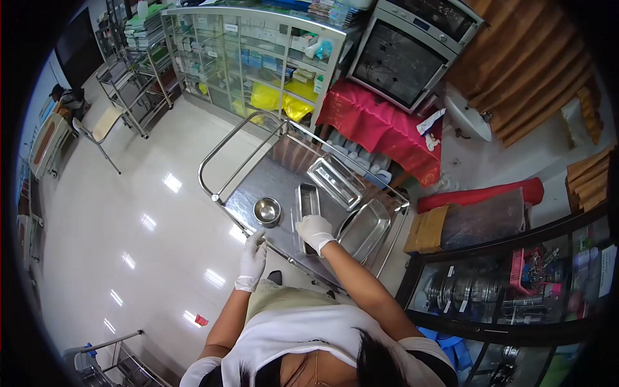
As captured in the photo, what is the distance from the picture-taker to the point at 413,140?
938mm

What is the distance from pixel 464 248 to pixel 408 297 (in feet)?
1.684

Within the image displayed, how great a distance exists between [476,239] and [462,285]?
35.9 cm

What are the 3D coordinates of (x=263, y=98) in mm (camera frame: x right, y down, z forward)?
(-394, -673, 1232)

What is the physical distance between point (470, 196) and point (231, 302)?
1994 mm

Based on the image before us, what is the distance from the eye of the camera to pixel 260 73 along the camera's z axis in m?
1.207

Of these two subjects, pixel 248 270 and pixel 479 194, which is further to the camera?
pixel 479 194

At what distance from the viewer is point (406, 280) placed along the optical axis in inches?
51.66

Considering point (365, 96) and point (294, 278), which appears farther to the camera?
point (294, 278)

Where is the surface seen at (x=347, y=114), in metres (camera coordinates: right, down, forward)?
(0.148, -0.433, 0.994)

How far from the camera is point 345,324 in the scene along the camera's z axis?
25.9 cm

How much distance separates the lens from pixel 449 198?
153.3 cm

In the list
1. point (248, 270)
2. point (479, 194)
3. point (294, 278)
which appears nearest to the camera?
point (248, 270)

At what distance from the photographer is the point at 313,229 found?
49.1 centimetres

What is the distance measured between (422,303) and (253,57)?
2.022 meters

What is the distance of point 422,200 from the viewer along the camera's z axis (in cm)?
158.9

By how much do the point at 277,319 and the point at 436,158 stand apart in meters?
1.047

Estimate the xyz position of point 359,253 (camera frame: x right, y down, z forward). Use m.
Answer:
(0.131, 0.194, 0.631)

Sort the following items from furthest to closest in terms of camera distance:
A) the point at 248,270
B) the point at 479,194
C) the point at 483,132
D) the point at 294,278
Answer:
the point at 479,194
the point at 294,278
the point at 483,132
the point at 248,270

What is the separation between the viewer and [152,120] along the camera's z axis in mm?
1411

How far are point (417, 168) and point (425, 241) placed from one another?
570 mm

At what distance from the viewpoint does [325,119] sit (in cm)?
111.0
